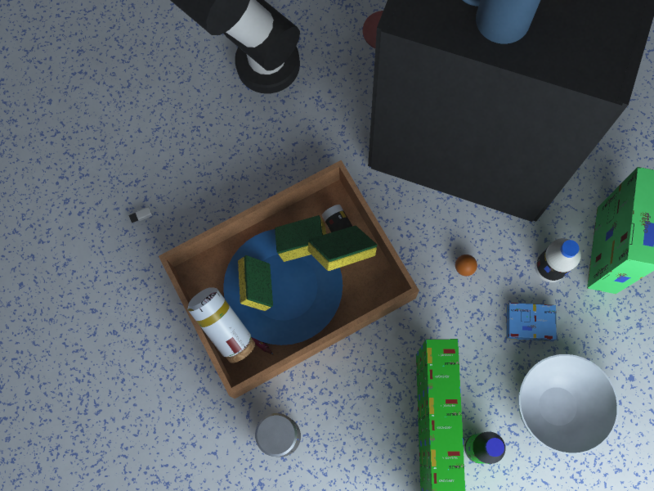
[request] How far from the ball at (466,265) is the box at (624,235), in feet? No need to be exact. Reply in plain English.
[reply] As the crow flies, the box at (624,235) to the ball at (466,265) is 1 ft.
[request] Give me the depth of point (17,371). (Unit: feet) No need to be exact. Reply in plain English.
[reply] The distance from the camera to point (17,371) is 5 ft.
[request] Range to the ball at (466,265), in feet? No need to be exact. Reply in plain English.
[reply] The distance from the camera to the ball at (466,265) is 5 ft.
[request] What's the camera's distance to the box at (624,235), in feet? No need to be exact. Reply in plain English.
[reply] Relative to the camera, the box at (624,235) sits at a depth of 4 ft.
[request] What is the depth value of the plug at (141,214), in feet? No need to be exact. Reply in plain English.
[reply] The plug at (141,214) has a depth from the camera of 5 ft.
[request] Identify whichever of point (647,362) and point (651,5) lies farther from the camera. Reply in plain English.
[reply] Between point (647,362) and point (651,5), the one lying at greater depth is point (647,362).
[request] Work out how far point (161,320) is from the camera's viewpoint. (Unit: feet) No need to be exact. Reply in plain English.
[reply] The image puts point (161,320) at a depth of 5 ft.
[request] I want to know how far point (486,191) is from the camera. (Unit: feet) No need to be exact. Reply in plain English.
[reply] Looking through the camera, point (486,191) is about 5 ft away.
